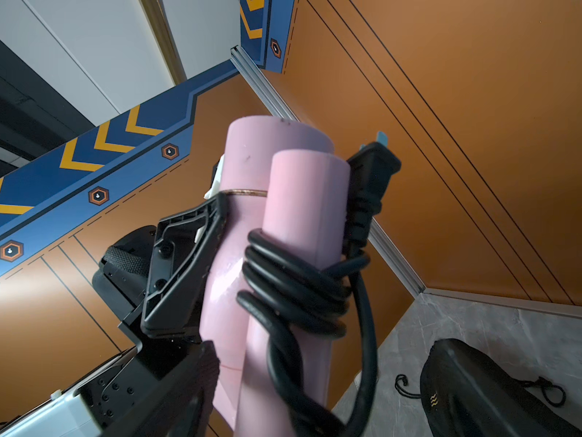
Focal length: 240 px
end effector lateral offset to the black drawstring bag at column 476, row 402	4.1 centimeters right.
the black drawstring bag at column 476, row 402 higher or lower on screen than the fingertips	Lower.
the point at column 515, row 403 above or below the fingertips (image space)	Below.
